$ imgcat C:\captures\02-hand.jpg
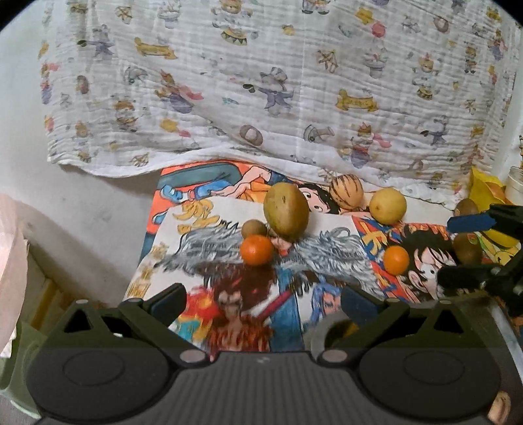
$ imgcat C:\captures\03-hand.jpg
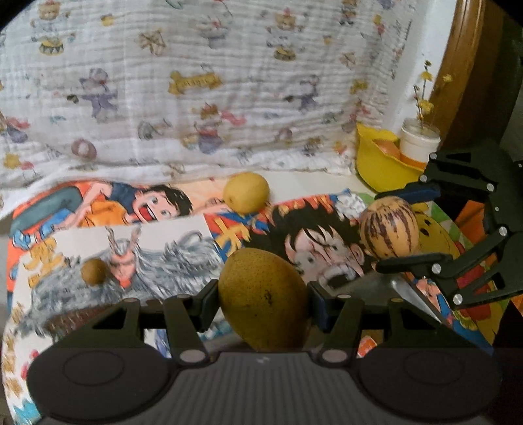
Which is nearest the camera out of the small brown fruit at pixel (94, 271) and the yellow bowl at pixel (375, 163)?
small brown fruit
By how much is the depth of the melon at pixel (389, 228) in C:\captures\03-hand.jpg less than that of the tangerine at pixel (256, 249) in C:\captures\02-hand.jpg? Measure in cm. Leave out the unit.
7.8
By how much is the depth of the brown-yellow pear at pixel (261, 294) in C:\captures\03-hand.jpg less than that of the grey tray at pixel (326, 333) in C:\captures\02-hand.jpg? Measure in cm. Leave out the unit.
5.8
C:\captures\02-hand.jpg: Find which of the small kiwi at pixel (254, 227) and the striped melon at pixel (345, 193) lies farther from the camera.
striped melon
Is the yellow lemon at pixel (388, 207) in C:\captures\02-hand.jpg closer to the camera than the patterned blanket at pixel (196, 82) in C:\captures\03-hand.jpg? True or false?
false
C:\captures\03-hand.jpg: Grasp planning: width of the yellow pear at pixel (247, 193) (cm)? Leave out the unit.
6.2
